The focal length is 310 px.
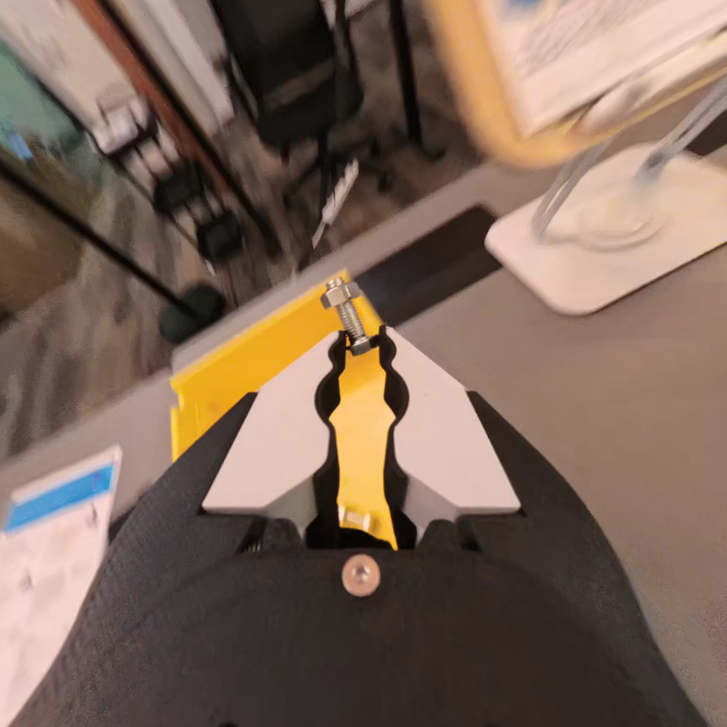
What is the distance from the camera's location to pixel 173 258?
2103mm

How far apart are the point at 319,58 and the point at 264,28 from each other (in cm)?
25.9

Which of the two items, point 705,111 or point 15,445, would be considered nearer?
point 705,111

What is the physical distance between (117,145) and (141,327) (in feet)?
3.10

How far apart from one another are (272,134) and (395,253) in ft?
4.42

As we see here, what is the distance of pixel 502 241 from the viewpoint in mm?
378

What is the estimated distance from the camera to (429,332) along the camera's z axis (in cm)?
35.9

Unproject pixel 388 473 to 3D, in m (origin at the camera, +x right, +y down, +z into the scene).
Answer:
(0.006, 0.026, 0.072)

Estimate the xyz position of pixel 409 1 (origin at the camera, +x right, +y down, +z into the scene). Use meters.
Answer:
(0.437, -3.412, 2.876)

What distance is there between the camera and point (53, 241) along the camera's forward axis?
244.5 cm

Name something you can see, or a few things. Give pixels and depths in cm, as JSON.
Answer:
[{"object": "nut", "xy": [339, 294], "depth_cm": 14.0}, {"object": "printed sheet", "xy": [51, 551], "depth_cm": 41.8}, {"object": "silver bolt", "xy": [350, 319], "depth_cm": 14.3}, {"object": "yellow bin", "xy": [251, 365], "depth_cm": 33.4}]

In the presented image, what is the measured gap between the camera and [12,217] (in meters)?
2.20

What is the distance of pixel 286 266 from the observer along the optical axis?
164.8 cm

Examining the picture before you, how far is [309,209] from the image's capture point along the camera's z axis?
1.83 m

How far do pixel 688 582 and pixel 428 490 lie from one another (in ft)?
0.89

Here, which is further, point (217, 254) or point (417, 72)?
point (417, 72)

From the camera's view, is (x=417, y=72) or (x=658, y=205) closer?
(x=658, y=205)

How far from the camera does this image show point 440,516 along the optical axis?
0.06 m
